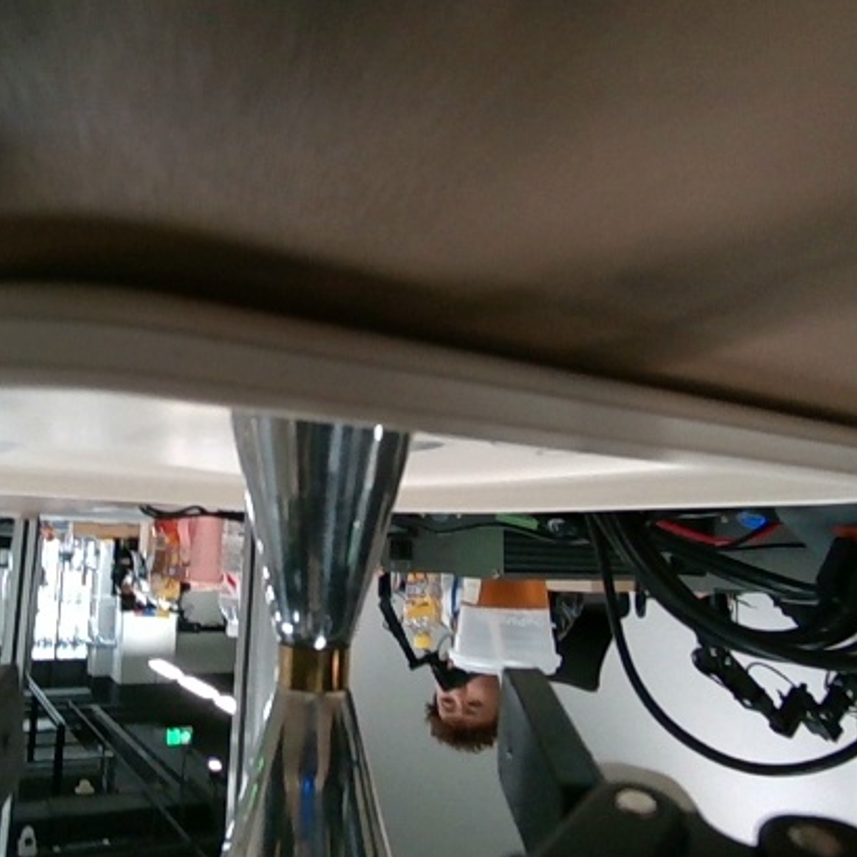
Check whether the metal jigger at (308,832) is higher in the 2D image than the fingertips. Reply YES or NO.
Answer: NO
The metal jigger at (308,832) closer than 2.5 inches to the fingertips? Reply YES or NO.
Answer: YES
